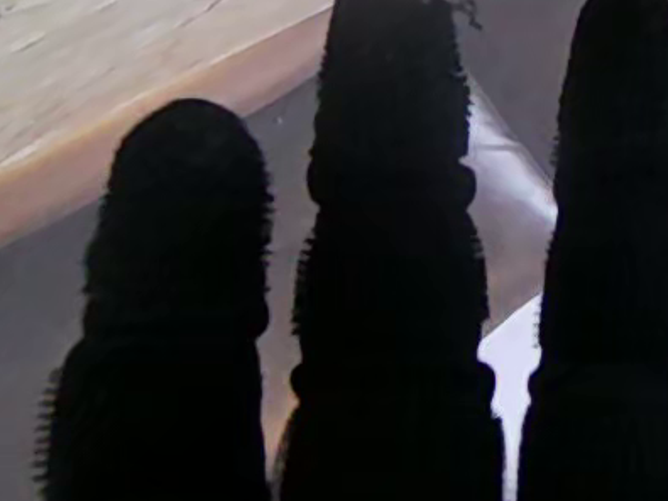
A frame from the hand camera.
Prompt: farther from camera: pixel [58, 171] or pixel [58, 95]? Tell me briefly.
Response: Given pixel [58, 171] and pixel [58, 95], the farther one from the lens is pixel [58, 171].

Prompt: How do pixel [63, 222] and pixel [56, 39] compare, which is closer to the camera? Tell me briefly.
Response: Of pixel [63, 222] and pixel [56, 39], the camera is closer to pixel [56, 39].

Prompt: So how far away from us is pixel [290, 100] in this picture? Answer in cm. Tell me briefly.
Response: In camera coordinates, pixel [290, 100] has a depth of 56.2 cm.

